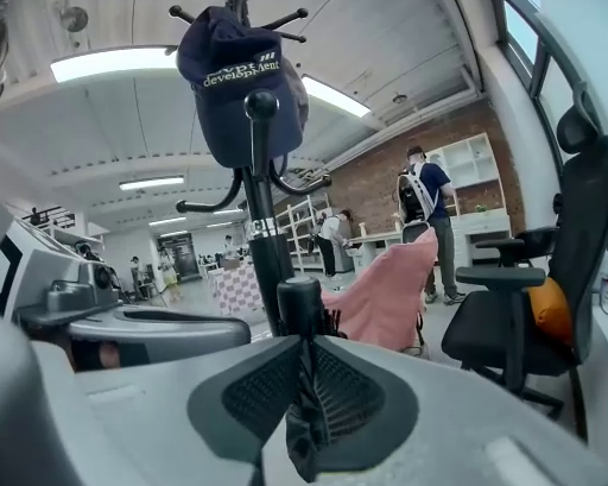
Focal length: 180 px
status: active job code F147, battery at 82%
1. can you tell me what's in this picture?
it's a wide-angle view of a bright open workspace with a cap hanging on a black coat rack, a pink cloth draped over something, a black office chair on the right and a few people in the background.
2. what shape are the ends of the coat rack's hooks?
they're rounded, like little balls.
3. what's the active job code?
it's F147
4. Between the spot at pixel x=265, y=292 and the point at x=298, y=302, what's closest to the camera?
point at x=298, y=302
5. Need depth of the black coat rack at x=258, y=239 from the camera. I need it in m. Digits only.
0.21
